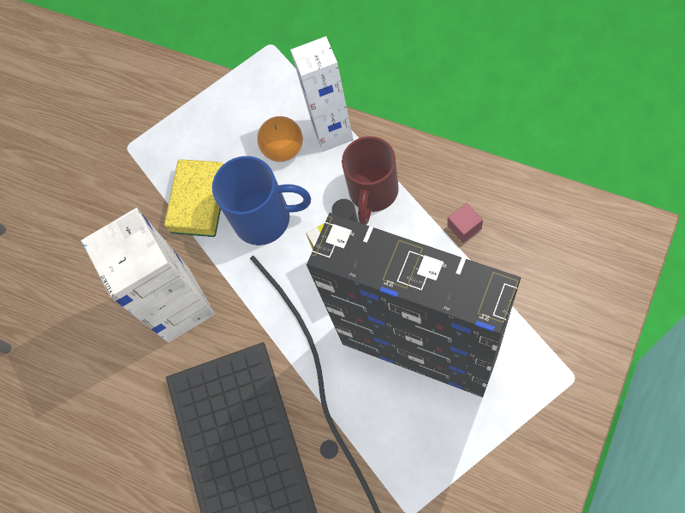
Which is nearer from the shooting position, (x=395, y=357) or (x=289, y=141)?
(x=395, y=357)

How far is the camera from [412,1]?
2.049m

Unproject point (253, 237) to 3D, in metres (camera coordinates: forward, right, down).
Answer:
(1.066, -0.116, -0.025)

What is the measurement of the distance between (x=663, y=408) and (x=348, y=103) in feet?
3.423

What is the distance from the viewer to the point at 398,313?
780 millimetres

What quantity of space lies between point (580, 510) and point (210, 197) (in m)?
0.599

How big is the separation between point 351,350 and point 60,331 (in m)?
0.386

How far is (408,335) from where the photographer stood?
848 millimetres

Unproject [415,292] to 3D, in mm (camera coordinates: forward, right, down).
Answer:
(729, 65, 32)

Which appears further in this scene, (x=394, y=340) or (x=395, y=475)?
(x=395, y=475)

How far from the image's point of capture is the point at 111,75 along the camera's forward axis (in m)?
1.212

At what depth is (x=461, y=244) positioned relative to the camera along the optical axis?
106.3 cm

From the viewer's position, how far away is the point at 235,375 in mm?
1019

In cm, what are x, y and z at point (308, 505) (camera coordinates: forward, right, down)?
(95.9, -3.9, 29.1)

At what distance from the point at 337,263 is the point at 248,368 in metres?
0.327

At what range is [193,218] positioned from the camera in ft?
3.553

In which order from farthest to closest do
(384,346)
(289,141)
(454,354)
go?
(289,141), (384,346), (454,354)

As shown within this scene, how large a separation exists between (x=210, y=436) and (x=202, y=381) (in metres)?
0.068

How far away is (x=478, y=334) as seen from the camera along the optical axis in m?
0.738

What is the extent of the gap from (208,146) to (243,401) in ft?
1.205

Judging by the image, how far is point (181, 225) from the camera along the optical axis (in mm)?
1081

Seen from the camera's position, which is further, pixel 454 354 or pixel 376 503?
pixel 376 503

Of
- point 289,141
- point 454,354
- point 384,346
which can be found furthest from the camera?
point 289,141
